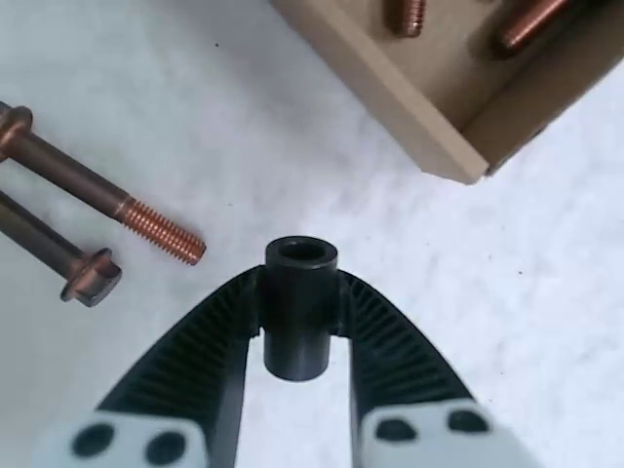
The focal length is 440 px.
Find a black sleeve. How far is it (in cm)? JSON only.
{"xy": [301, 336], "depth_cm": 11.5}
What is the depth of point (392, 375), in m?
0.090
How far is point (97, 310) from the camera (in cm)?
15.3
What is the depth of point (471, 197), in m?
0.155
